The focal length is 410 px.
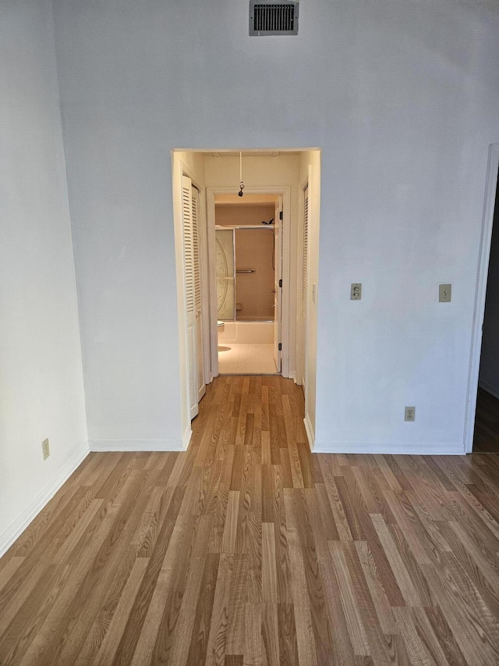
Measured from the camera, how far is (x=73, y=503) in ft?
7.89

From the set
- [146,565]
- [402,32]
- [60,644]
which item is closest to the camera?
[60,644]

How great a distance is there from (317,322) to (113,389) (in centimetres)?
155

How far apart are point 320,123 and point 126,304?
176 cm

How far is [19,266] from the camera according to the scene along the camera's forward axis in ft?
7.11

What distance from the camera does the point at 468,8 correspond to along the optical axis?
2.46m

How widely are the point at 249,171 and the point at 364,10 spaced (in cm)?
212

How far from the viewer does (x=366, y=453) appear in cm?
299

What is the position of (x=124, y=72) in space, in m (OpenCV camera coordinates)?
(-0.79, -1.65, 2.58)

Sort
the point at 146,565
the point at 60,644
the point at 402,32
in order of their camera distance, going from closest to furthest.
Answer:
the point at 60,644
the point at 146,565
the point at 402,32

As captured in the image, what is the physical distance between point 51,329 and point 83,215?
2.70 feet

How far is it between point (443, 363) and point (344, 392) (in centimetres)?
71

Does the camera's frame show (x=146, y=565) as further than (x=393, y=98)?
No

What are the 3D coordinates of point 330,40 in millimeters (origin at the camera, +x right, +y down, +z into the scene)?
(496, -1794, 2510)

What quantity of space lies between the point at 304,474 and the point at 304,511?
1.31ft

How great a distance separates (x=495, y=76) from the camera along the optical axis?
253 centimetres

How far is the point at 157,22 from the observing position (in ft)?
8.27

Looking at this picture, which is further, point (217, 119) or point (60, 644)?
point (217, 119)

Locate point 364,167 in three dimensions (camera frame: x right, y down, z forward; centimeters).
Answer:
(74, -107, 264)

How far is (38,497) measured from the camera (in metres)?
2.34

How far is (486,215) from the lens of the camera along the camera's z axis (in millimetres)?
2656

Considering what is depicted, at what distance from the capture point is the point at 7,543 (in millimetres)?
2031
